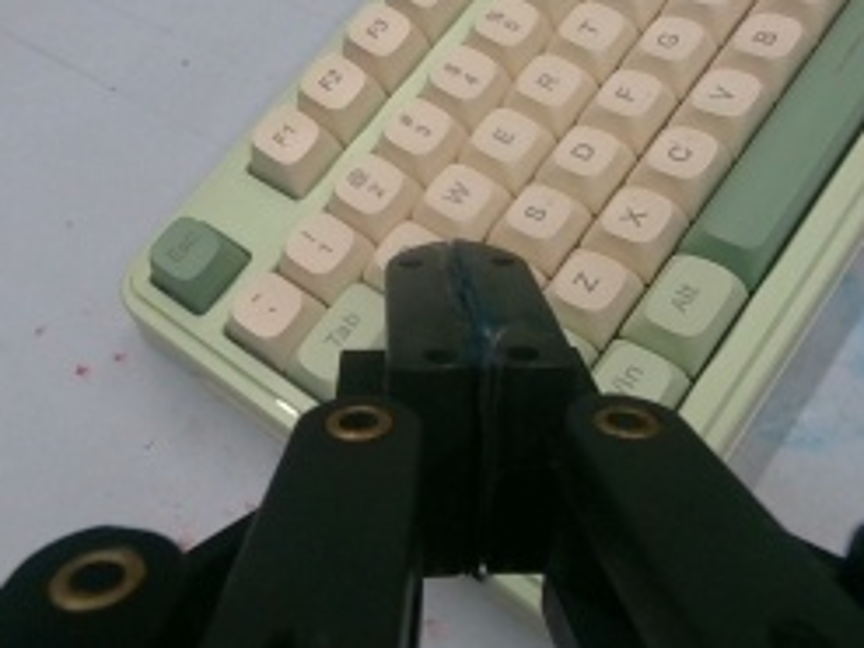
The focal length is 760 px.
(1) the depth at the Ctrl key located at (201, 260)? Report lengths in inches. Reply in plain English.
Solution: The camera sees the Ctrl key located at (201, 260) at a depth of 7.0 in.
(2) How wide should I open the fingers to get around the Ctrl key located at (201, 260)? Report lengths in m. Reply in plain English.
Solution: From the image, the width of the Ctrl key located at (201, 260) is estimated at 0.019 m.
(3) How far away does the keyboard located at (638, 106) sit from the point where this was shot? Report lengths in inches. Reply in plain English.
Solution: From the viewpoint of this photo, the keyboard located at (638, 106) is 6.9 in away.
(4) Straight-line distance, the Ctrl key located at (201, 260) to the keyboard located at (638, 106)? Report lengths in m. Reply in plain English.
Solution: Measured point to point, the Ctrl key located at (201, 260) and the keyboard located at (638, 106) are 0.107 m apart.
